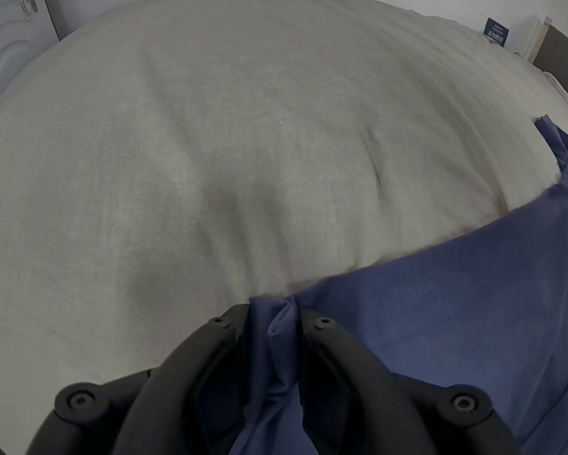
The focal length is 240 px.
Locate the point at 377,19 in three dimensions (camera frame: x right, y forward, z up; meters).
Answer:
(0.196, 0.331, 0.414)

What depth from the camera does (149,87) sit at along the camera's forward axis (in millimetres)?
169

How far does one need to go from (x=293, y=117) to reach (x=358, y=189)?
0.069m

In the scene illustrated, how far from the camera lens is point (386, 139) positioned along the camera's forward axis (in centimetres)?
15.2

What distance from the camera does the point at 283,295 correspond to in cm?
10.5

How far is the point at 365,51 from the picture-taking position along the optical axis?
22.5 cm

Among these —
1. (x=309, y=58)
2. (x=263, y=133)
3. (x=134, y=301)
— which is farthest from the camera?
(x=309, y=58)

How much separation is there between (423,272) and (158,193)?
0.154 meters

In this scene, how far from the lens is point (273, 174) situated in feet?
0.434

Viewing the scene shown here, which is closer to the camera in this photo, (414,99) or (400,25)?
(414,99)

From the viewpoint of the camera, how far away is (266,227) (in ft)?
0.389

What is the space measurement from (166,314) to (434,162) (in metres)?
0.191

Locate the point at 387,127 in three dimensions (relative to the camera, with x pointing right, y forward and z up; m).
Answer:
(0.079, 0.159, 0.074)

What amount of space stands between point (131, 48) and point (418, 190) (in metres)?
0.380

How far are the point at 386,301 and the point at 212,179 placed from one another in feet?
0.370

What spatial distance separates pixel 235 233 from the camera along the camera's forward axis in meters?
0.116

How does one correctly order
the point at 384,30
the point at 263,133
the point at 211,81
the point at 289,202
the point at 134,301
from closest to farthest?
the point at 134,301 < the point at 289,202 < the point at 263,133 < the point at 211,81 < the point at 384,30

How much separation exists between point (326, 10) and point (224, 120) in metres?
0.403

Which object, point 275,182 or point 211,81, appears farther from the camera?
point 211,81

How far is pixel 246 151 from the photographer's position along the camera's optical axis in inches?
5.46

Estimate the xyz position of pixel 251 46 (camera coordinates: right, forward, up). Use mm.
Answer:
(-35, 210, 200)

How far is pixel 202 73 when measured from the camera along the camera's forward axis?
0.179 meters

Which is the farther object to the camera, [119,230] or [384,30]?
[384,30]
